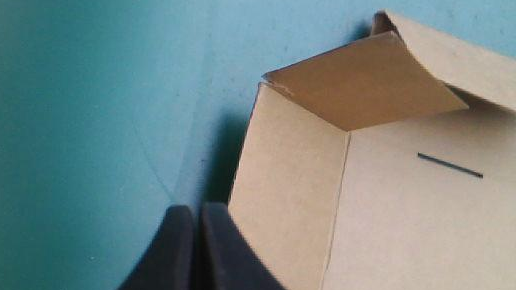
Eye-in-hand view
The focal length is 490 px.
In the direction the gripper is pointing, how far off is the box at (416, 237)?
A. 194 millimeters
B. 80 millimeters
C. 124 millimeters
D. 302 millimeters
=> A. 194 millimeters
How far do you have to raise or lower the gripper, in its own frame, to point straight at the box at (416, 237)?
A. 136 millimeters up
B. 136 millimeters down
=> B. 136 millimeters down
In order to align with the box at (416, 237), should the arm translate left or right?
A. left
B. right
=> B. right
